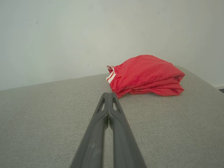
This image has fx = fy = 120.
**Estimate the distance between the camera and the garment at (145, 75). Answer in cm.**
31cm.

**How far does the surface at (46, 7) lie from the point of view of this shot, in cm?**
49cm.

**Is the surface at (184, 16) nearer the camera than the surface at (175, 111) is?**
No.

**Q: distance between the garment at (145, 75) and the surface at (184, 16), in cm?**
46cm.

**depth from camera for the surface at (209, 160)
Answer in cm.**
18cm.

